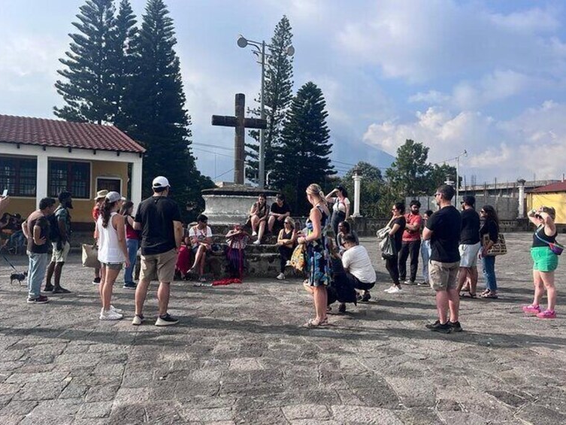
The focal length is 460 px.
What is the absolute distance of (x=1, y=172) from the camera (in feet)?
56.0

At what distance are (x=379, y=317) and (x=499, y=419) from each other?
260cm

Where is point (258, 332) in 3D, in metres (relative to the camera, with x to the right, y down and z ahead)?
(-0.25, 1.23, 4.67)

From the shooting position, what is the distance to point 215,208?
10569 mm

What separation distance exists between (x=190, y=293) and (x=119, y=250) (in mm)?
1831

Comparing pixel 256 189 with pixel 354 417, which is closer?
pixel 354 417

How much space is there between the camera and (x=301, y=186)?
105 feet

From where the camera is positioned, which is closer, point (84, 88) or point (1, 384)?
point (1, 384)

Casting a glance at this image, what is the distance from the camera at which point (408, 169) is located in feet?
131

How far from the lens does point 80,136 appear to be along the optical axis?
18.2 meters

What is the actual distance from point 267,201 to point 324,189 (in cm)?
2345

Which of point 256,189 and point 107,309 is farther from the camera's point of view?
point 256,189

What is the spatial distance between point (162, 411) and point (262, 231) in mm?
6299

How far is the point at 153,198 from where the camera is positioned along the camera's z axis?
16.4 feet

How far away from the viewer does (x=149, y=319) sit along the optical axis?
5155mm

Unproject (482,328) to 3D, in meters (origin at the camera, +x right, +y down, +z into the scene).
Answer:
(2.20, 1.28, 5.06)

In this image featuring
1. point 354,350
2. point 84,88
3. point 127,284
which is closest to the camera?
point 354,350

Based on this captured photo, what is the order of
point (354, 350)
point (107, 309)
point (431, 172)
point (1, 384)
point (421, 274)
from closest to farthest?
point (1, 384) → point (354, 350) → point (107, 309) → point (421, 274) → point (431, 172)

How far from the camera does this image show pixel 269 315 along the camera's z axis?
544 centimetres

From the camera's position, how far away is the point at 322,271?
4.78 meters

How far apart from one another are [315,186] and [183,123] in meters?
26.1

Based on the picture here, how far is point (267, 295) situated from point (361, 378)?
335 cm

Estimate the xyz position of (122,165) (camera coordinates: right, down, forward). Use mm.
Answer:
(-6860, -1986, 19429)
